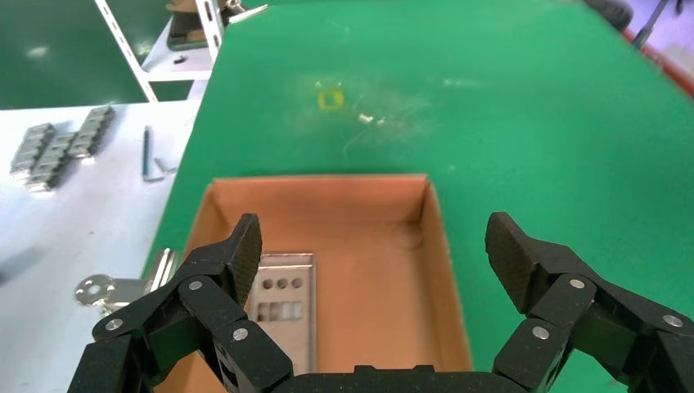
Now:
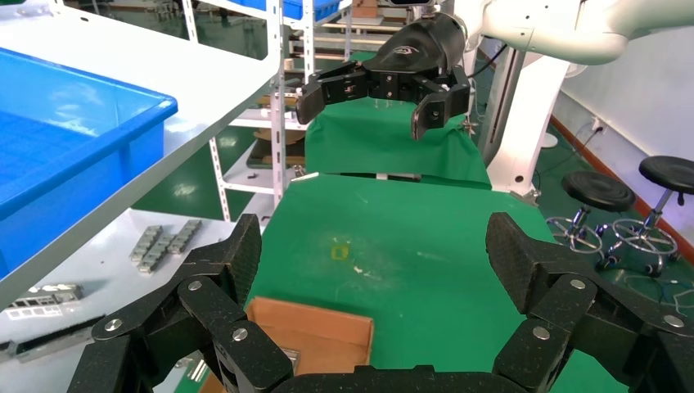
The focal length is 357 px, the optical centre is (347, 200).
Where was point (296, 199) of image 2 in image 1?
[242, 43]
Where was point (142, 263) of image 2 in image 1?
[32, 179]
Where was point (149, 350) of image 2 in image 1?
on the gripper
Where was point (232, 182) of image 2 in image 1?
[156, 71]
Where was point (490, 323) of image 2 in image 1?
[581, 154]
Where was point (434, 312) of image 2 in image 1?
[497, 154]
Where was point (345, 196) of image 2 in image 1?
[315, 27]
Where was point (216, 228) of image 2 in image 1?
[138, 114]
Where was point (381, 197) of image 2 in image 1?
[368, 21]
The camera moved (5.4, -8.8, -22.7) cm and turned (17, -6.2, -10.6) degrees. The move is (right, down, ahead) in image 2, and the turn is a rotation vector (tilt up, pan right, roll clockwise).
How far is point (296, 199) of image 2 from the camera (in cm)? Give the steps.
Match in image 1: (242, 43)
Lens distortion: small
With the camera's turn undone = (242, 43) rotated by (-17, 6.2, 10.6) degrees = (308, 148)
Parallax in y = 148 - 199 = -51 px
Pixels from centre = 148 - 200 = -52 px
Depth = (focal length * move down - pixels from centre * move ahead) / parallax = (357 * (-8.8) - (-52) * (-22.7)) / (-51) = (-3141.6 - 1180.4) / (-51) = -4322 / (-51) = 84.7 cm
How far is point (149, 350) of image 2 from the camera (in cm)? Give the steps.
Match in image 1: it moves with the camera, so can't triangulate
Depth ≈ 9.5 cm
